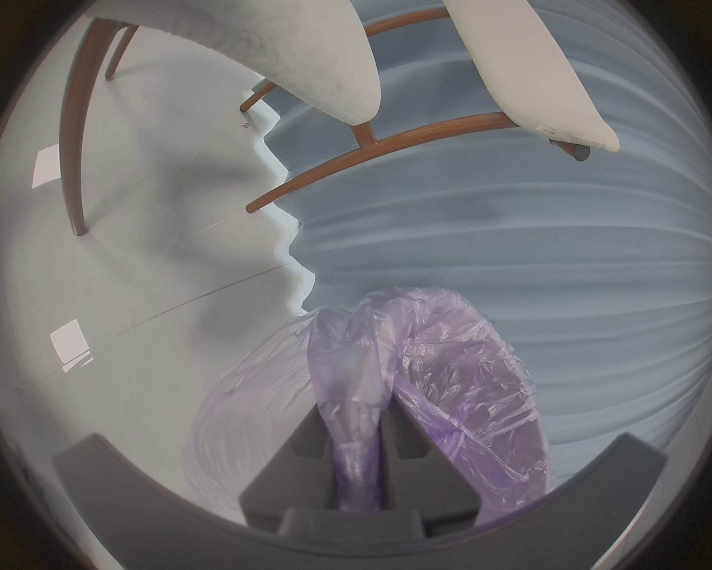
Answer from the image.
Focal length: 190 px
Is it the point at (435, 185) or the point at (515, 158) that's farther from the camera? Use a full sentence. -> From the camera's viewpoint, the farther of the point at (435, 185) and the point at (515, 158) is the point at (435, 185).
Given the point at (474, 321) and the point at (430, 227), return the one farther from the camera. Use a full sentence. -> Measured from the camera, the farther of the point at (474, 321) and the point at (430, 227) is the point at (430, 227).
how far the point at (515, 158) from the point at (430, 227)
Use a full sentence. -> Measured point to point, the point at (515, 158) and the point at (430, 227) are 24.6cm apart.
